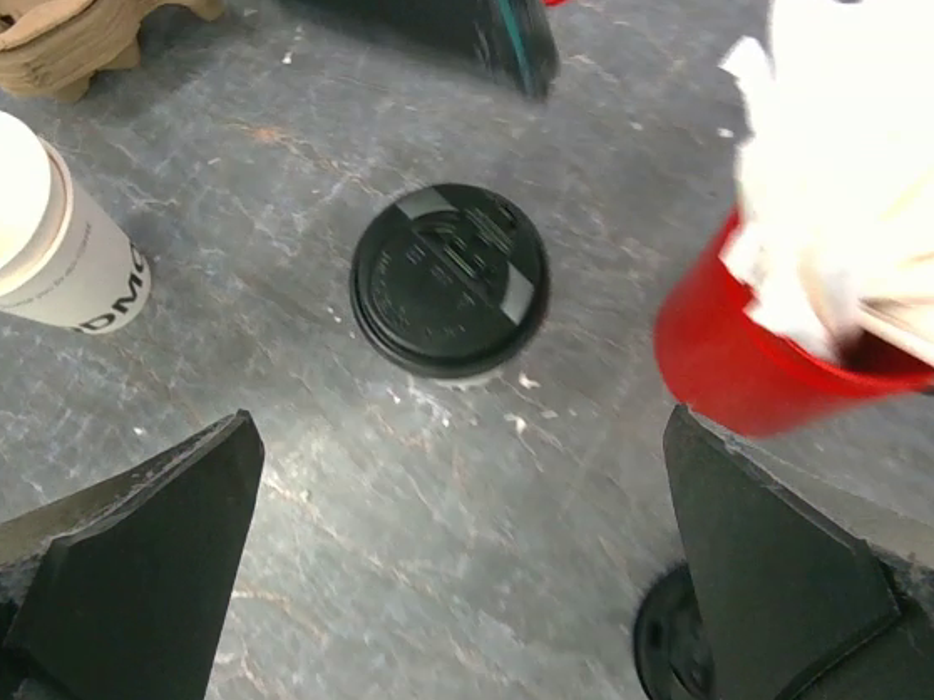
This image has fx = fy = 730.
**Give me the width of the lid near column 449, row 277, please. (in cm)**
Approximately 8.6 cm.

